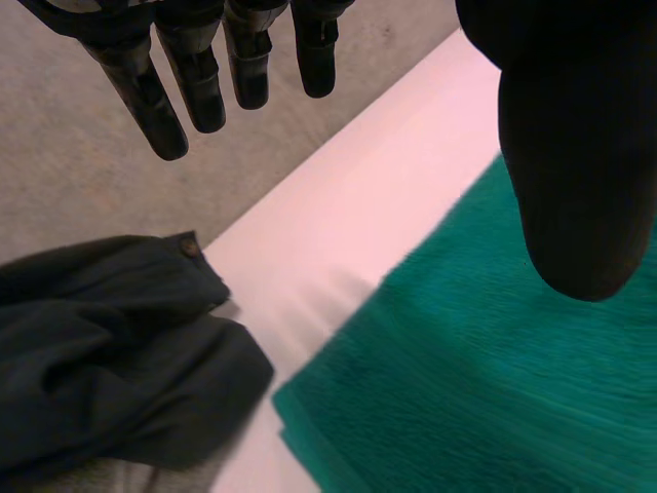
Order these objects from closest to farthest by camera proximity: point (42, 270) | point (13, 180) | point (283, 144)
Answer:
point (42, 270) → point (13, 180) → point (283, 144)

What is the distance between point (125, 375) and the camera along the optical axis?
0.820ft

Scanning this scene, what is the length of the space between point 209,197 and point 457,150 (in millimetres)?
389

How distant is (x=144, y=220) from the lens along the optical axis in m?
0.592

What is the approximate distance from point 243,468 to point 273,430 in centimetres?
2.8

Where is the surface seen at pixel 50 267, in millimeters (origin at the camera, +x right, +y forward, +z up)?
(-185, 265, -12)

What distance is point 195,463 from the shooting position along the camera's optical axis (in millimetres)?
246

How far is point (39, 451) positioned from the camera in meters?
0.184

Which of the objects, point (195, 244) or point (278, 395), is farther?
point (195, 244)

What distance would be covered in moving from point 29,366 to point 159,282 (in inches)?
5.01

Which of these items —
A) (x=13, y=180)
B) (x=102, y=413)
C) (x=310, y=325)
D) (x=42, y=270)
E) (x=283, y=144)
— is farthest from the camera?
(x=283, y=144)

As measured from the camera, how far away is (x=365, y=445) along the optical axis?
8.41 inches

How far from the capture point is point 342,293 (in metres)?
0.327

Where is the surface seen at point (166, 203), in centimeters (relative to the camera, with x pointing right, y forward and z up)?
(-24.3, 60.0, 6.9)

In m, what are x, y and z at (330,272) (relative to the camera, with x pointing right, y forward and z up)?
(0.000, 0.360, -0.020)

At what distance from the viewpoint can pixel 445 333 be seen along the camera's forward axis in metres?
0.232

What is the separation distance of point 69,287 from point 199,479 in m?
0.153

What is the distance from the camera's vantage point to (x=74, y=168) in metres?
0.539

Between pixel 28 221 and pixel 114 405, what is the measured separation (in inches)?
17.56

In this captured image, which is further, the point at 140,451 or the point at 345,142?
the point at 345,142

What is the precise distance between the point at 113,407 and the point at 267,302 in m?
0.186

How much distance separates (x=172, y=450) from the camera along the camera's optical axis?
236 mm

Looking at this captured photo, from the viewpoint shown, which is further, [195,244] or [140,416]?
[195,244]
